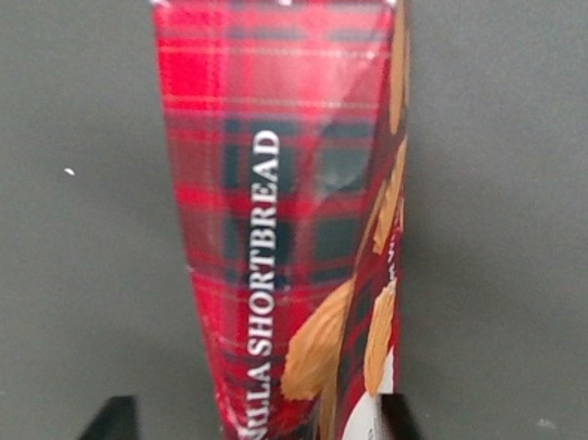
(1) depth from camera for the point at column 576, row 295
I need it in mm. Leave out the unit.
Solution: 210
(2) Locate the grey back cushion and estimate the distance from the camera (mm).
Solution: No grey back cushion in this image
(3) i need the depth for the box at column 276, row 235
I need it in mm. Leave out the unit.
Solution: 109
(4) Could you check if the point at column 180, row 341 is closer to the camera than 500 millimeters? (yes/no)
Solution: Yes
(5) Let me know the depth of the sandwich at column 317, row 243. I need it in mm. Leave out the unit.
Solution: Not visible
